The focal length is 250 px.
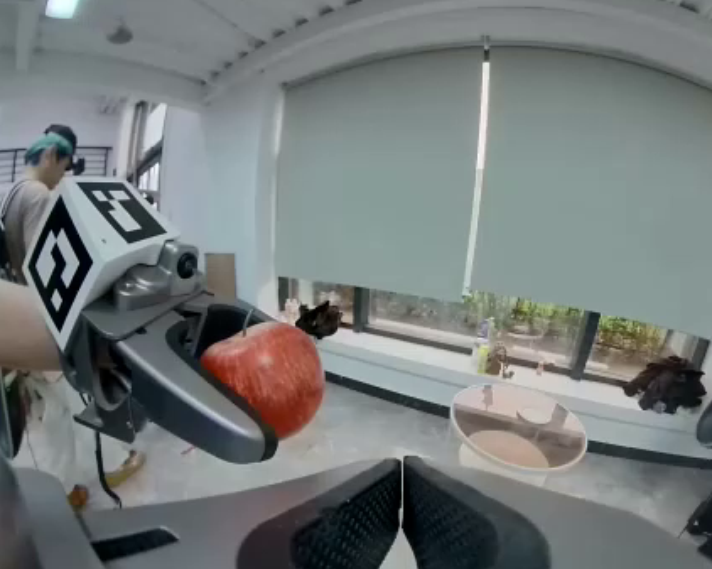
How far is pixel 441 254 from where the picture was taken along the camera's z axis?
1764 millimetres

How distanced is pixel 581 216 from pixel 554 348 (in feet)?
3.247

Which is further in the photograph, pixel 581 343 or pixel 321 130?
pixel 321 130

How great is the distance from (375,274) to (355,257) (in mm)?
231

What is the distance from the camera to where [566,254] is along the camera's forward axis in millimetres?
1314

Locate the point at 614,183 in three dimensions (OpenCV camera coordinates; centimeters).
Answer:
(157.4, -73.2, 110.2)

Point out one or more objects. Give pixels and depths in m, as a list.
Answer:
- plate [542,414]: 0.908 m

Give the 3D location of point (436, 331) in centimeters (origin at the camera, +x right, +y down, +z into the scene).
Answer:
(67.5, 39.3, 205.2)

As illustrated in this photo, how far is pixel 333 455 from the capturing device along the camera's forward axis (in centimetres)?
134.3

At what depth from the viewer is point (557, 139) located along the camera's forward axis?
50.08 inches

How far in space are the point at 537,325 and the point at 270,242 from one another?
100.33 inches

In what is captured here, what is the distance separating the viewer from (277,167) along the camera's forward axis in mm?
2517

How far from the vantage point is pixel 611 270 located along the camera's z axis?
1154mm

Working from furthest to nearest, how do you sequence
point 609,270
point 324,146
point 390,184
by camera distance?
point 324,146
point 390,184
point 609,270

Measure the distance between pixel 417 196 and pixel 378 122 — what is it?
0.712 metres

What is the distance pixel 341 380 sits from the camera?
2.094 meters

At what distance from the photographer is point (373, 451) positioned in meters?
1.360

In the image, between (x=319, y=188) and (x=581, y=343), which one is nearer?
(x=581, y=343)
